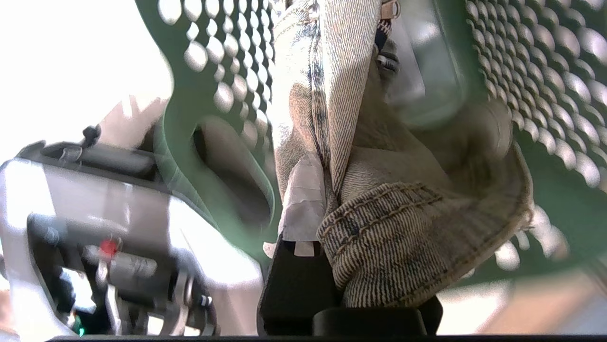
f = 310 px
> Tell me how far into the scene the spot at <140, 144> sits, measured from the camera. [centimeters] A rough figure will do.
63 cm
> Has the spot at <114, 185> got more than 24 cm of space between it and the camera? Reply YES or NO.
YES
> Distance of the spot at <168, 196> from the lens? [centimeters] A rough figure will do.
39 cm
